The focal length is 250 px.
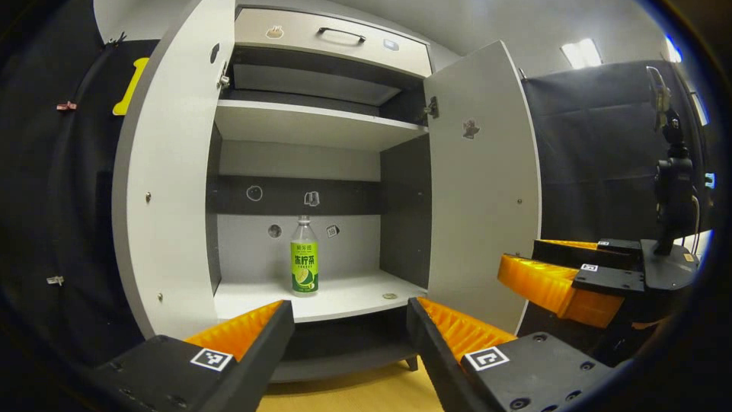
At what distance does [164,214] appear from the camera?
177 millimetres

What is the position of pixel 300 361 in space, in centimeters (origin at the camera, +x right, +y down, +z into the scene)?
(-15.6, 45.7, 49.0)

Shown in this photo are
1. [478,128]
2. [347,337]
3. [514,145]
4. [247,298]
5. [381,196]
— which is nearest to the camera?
[514,145]

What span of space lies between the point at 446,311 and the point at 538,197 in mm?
304

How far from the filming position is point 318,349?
56.2cm

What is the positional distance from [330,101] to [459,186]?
535 millimetres

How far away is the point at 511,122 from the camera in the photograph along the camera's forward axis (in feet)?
1.15

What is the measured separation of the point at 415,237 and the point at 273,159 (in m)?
0.47

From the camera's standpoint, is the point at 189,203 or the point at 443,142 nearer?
the point at 189,203

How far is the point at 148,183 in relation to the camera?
0.457 ft

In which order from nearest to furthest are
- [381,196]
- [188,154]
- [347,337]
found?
[188,154], [347,337], [381,196]

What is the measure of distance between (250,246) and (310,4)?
1962 mm

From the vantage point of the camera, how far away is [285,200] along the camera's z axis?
67.0 centimetres

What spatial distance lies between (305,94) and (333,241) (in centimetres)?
53.4

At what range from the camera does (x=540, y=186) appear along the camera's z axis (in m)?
0.32

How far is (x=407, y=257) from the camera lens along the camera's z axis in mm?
665

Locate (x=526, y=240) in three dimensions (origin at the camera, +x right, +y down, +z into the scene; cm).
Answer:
(26.5, 6.9, 33.6)

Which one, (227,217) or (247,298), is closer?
(247,298)

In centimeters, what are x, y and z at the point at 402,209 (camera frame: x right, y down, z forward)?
(10.6, 1.3, 69.7)

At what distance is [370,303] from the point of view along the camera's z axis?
0.51 m

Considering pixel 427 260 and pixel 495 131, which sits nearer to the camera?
pixel 495 131

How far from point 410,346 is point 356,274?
0.31 m

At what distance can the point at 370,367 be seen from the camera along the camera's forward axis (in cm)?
48.7
